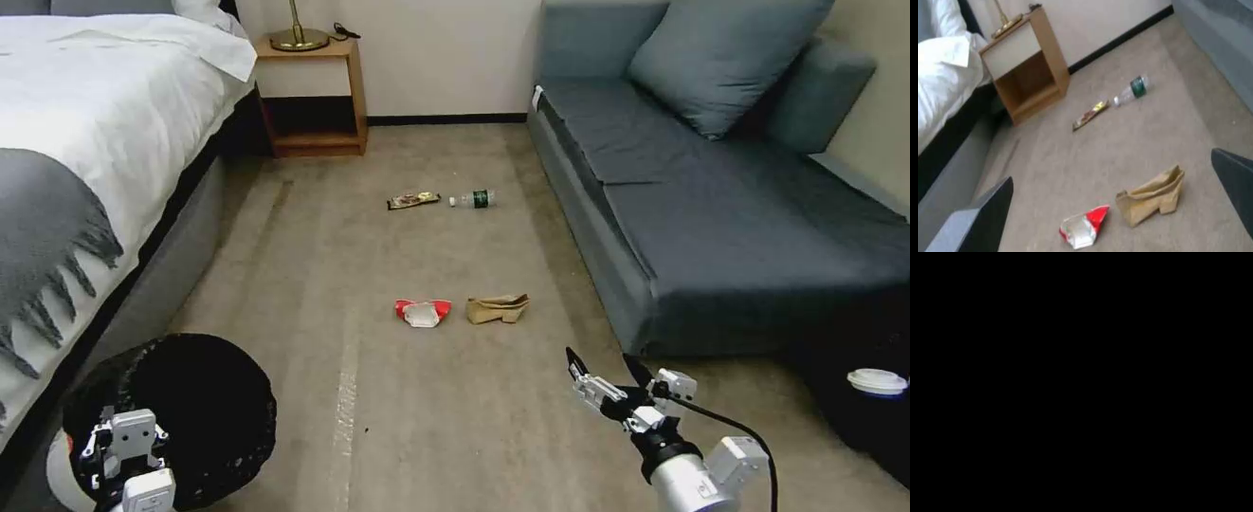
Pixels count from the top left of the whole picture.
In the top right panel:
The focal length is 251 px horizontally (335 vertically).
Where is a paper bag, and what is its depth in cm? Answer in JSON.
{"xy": [1151, 196], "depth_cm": 66.3}
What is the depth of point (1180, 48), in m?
1.29
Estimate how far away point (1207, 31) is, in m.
0.80
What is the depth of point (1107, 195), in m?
0.81
